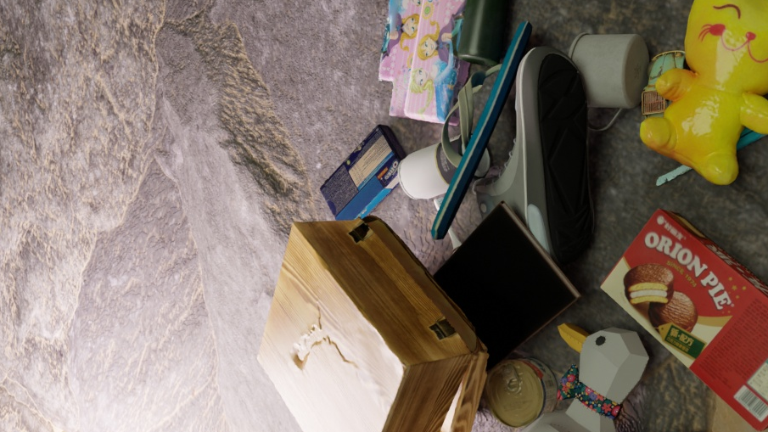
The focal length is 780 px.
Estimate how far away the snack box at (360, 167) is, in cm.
113.0
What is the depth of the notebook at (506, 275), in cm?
95.3
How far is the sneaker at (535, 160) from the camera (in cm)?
91.4
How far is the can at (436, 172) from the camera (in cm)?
103.0
